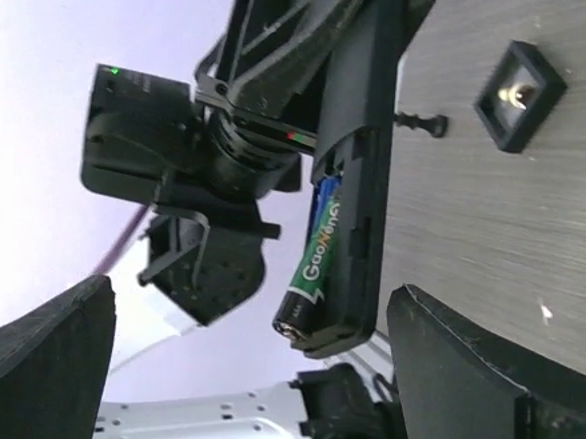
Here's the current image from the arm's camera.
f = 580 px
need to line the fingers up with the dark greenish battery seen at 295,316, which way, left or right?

right

